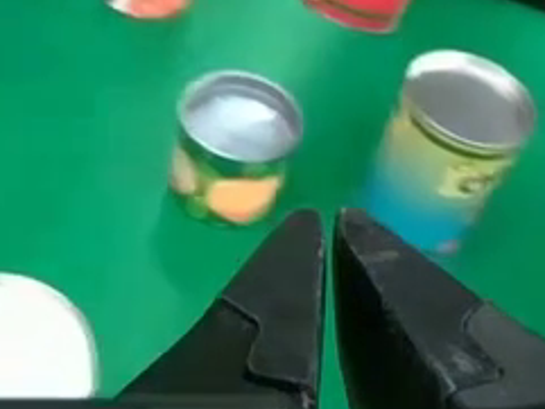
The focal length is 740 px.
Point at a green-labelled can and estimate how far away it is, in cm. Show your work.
Location: (238, 114)
Edges: (223, 220), (248, 72)
Size in the image = √((248 - 223)² + (220 - 72)²) = 150 px
Actual size ≈ 8.0 cm
Depth = focal length · actual size / size in the image = 740 · 8.0 / 150 = 39.5 cm
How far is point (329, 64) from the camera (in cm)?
51.4
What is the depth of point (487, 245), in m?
0.427
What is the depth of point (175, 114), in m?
0.451
